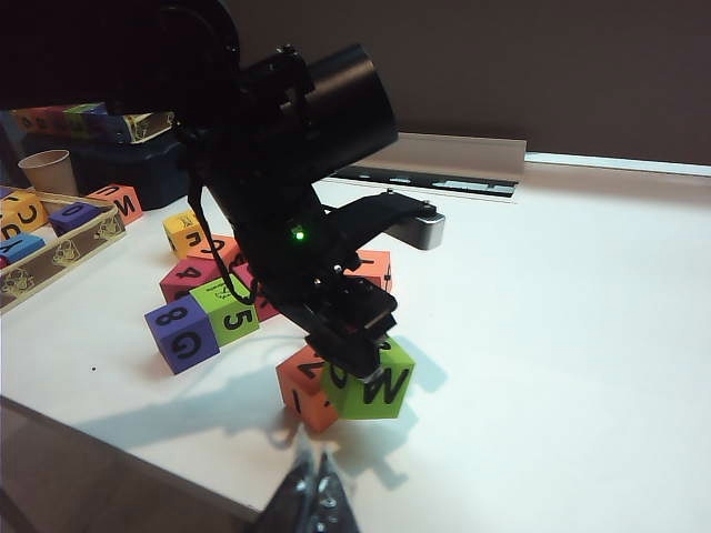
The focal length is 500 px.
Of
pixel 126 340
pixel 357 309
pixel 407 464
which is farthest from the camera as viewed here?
pixel 126 340

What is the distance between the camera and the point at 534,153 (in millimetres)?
852

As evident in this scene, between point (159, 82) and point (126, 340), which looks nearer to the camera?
point (159, 82)

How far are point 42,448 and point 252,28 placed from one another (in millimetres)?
1282

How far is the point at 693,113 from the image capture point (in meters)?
0.722

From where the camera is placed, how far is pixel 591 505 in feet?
1.201

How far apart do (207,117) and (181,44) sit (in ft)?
0.116

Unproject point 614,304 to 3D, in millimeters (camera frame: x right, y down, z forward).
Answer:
(272, 43, 546)

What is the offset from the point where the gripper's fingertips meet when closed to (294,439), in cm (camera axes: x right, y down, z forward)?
(-4.9, 11.3, 34.1)

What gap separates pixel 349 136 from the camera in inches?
11.10

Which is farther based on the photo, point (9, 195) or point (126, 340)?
point (9, 195)

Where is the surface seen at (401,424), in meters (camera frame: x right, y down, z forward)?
(0.034, 0.139, 0.439)

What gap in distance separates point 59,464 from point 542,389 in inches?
55.74

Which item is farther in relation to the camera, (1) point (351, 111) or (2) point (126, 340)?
(2) point (126, 340)

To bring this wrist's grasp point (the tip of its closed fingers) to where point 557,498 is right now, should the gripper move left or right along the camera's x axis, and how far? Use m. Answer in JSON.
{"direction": "right", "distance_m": 0.152}

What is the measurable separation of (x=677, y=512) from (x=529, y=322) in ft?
0.712

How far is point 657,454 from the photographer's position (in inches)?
15.52

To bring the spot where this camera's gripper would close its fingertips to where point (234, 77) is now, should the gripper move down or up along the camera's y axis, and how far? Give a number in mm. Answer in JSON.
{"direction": "up", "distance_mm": 133}

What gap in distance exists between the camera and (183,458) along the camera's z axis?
432 millimetres

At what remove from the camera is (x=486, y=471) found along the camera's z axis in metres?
0.396

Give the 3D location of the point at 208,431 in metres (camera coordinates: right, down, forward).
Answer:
(-0.137, 0.149, 0.452)

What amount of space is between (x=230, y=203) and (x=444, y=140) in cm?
63.6

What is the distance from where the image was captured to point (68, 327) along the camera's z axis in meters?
0.600

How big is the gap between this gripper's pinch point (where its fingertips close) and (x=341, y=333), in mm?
215

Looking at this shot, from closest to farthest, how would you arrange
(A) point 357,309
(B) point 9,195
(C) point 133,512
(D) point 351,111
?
(D) point 351,111 → (A) point 357,309 → (B) point 9,195 → (C) point 133,512

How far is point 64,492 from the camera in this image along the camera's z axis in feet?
4.286

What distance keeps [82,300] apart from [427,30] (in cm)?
64.2
